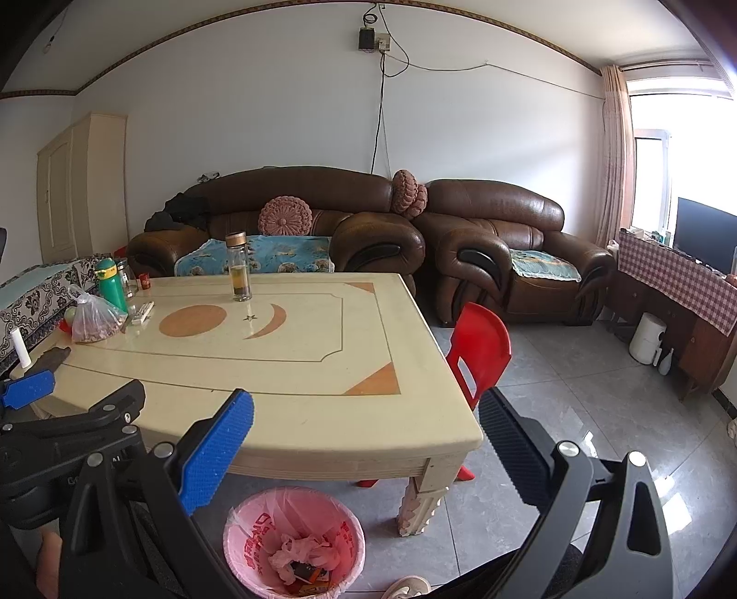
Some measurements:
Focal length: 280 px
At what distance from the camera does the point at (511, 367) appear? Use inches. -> 51.3 inches
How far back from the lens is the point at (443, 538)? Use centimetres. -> 56.4 centimetres
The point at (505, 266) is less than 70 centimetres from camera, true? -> nope
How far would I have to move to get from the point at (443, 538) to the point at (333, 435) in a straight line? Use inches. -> 21.1 inches
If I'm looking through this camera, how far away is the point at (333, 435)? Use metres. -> 0.388 metres
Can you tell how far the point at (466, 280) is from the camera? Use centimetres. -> 150.2 centimetres
